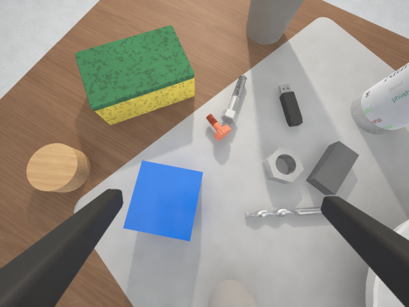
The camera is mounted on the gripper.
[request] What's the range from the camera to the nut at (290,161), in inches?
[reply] 7.7 inches
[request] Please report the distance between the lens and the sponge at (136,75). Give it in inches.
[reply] 7.0 inches
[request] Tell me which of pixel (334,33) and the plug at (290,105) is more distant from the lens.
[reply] pixel (334,33)
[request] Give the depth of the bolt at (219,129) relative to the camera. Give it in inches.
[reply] 7.5 inches
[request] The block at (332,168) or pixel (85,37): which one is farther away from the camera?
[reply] pixel (85,37)
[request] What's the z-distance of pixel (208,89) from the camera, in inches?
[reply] 8.8 inches
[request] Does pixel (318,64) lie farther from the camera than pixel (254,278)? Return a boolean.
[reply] true
